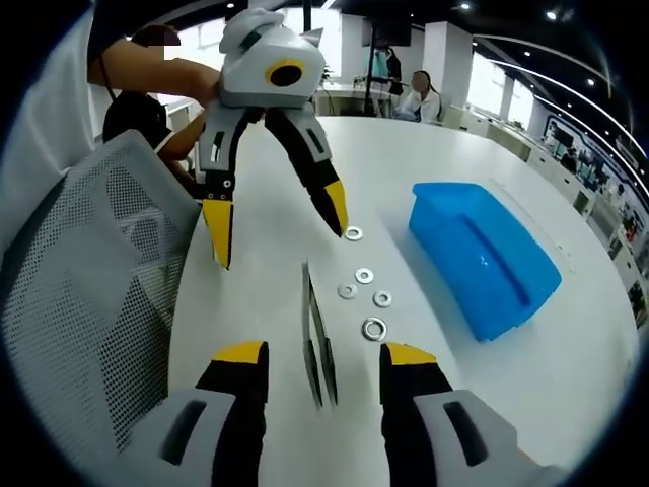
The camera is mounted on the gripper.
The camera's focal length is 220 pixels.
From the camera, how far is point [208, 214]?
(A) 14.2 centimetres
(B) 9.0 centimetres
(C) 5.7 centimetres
A
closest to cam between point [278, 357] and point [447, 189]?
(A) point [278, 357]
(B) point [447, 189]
A
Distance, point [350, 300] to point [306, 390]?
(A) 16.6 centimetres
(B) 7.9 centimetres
B
